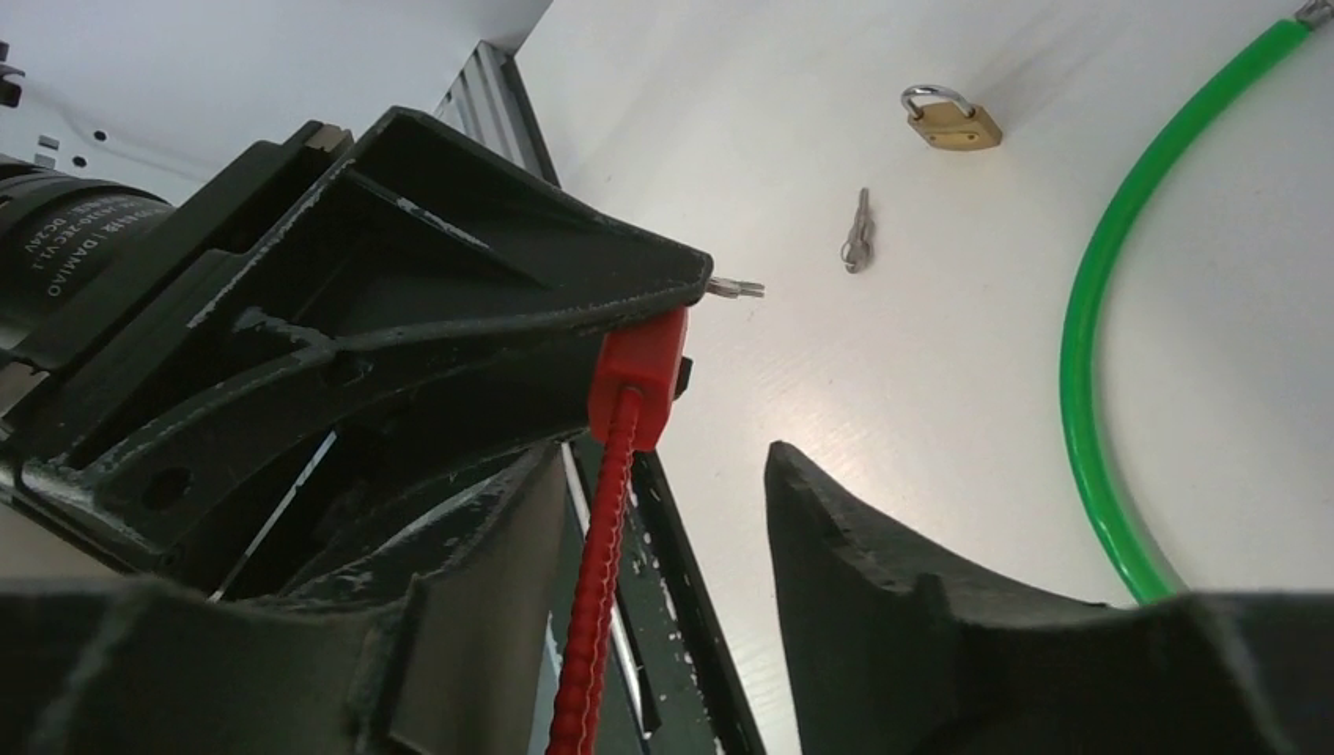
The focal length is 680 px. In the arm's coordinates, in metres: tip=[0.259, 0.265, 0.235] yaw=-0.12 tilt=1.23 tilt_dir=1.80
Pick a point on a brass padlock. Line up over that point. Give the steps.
Brass padlock: pixel (957, 126)
Going straight down, the gripper lands at: (1011, 484)
Error right in the image: about -0.001 m
Error up in the image: about 0.171 m
Image right, in the arm's axes = (cos(yaw), sin(yaw)) = (cos(-0.12), sin(-0.12)) = (0.993, -0.120)
Image up, in the arm's axes = (-sin(yaw), cos(yaw)) = (0.120, 0.993)
Move = error right * image right + error up * image up = -0.001 * (0.993, -0.120) + 0.171 * (0.120, 0.993) = (0.020, 0.170) m
Goal = tip + move = (0.259, 0.265) + (0.020, 0.170) = (0.279, 0.435) m
Distance to move = sqrt(0.020^2 + 0.170^2) = 0.171 m
Lined up before the move (within 0.02 m)? 0.171 >= 0.02, so no
